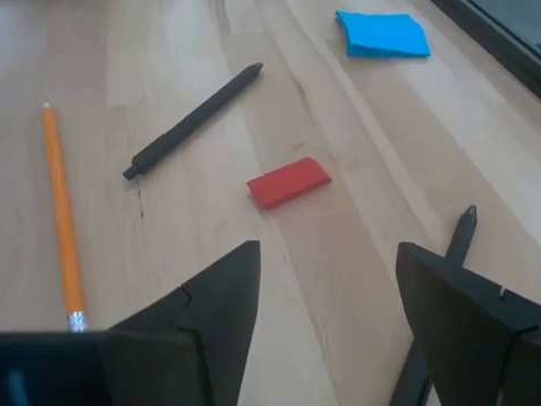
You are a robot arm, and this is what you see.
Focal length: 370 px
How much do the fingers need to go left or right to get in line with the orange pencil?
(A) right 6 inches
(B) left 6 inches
B
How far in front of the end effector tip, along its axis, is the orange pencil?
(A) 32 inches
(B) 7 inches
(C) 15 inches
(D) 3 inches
D
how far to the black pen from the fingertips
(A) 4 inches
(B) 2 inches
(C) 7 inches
C
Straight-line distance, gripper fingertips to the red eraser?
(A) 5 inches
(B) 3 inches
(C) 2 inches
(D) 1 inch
A
